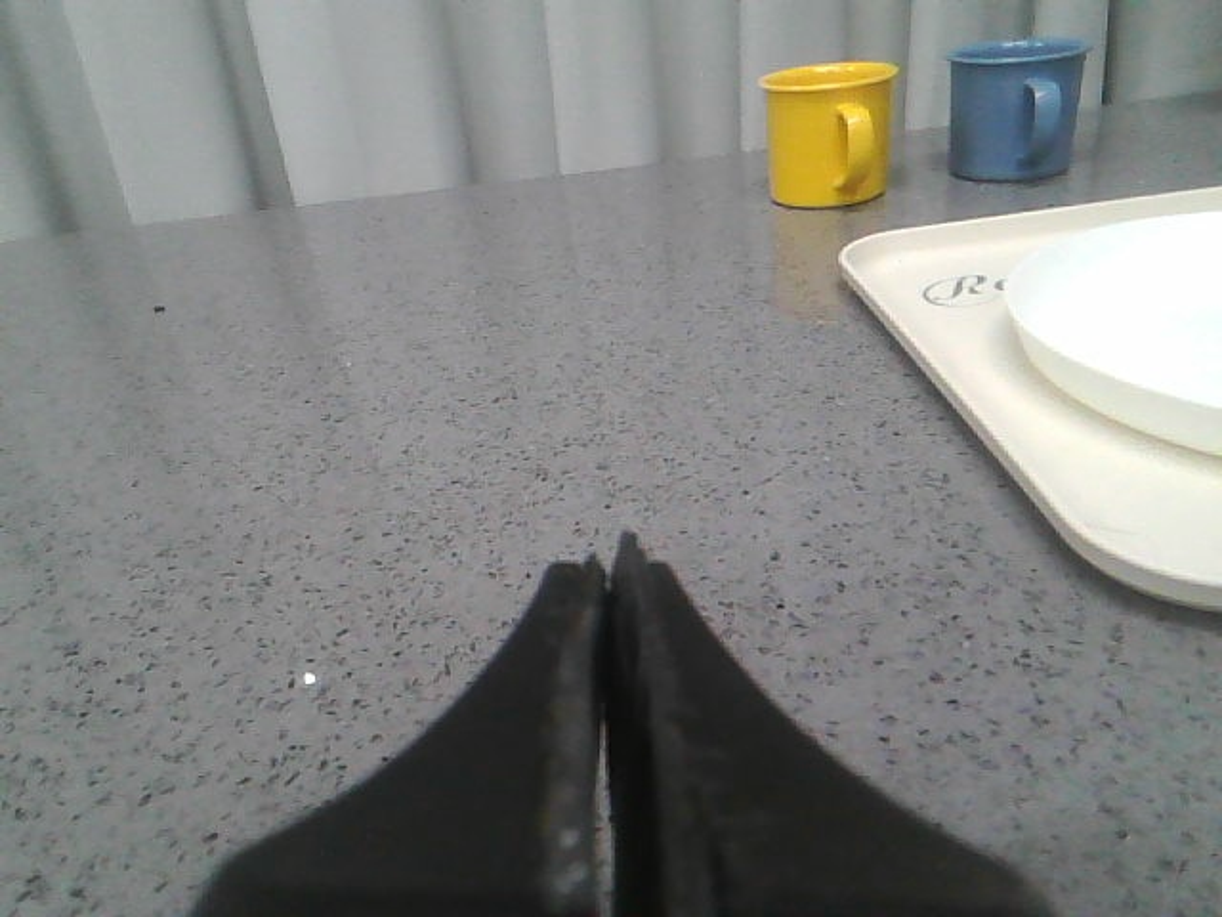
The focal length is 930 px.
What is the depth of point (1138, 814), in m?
0.17
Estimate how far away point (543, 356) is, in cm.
39.3
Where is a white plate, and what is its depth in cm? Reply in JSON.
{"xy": [1127, 316], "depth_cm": 35.4}
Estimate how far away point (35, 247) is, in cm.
68.2
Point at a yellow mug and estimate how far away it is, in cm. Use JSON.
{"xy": [831, 130], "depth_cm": 52.0}
